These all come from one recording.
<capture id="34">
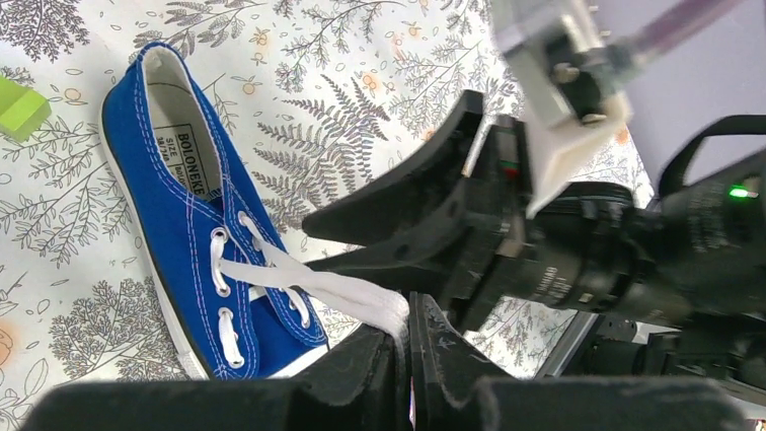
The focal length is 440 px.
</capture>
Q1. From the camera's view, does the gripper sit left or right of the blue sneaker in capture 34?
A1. Right

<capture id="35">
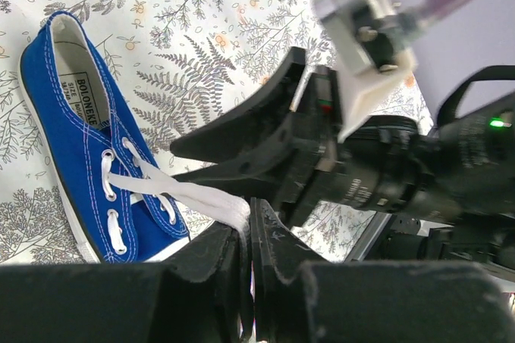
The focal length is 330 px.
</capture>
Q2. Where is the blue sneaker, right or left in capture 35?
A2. Left

